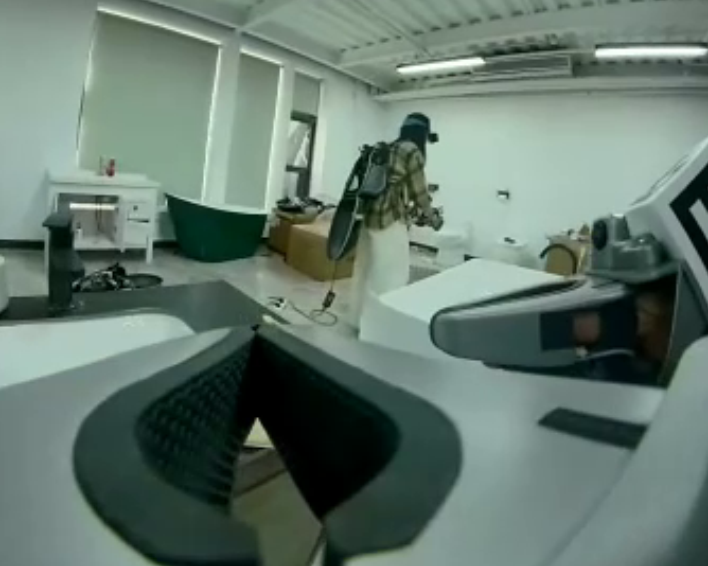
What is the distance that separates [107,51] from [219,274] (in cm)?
262.4

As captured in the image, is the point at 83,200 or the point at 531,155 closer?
the point at 83,200

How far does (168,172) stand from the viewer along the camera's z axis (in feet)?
10.03

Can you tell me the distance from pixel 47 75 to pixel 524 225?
20.222 feet

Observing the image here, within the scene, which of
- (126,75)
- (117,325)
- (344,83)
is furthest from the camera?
(344,83)

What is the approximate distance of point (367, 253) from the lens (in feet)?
6.42

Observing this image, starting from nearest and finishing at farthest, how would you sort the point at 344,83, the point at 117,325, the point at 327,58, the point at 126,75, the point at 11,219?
the point at 117,325, the point at 11,219, the point at 126,75, the point at 327,58, the point at 344,83

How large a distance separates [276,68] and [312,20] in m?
0.96

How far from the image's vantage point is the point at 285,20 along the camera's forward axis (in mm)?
2909

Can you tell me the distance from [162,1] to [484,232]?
5317 millimetres

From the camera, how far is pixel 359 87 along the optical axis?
490.0 centimetres

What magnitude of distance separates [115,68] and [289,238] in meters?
2.70

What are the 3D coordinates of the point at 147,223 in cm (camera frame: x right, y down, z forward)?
(-189.0, -45.9, 253.4)

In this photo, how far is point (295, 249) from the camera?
136.13 inches

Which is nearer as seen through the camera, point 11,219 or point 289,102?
point 11,219

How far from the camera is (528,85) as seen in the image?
3.87m

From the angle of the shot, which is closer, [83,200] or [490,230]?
[83,200]

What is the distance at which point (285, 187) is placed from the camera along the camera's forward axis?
4.56m

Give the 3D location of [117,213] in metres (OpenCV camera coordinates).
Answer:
(-2.037, -0.501, 2.255)

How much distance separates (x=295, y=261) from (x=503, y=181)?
335.4cm

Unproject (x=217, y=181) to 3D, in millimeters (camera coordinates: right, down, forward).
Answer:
(-1642, -1198, 3525)

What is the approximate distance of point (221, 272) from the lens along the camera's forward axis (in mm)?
2944

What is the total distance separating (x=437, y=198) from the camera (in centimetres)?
535.4
